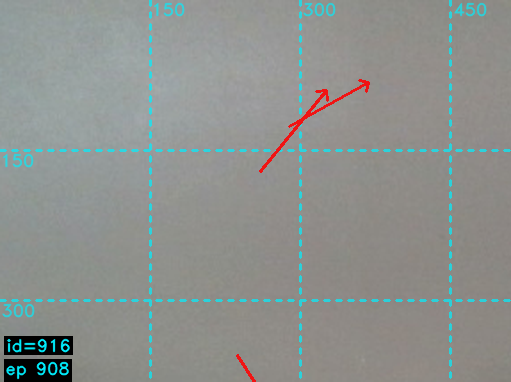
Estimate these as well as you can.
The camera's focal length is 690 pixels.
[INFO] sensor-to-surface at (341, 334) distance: 58.1 cm
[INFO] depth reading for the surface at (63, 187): 63.3 cm
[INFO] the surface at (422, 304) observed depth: 56.2 cm
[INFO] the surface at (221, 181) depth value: 59.9 cm
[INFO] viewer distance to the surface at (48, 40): 62.8 cm
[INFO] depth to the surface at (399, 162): 56.1 cm
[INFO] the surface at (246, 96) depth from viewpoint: 59.0 cm
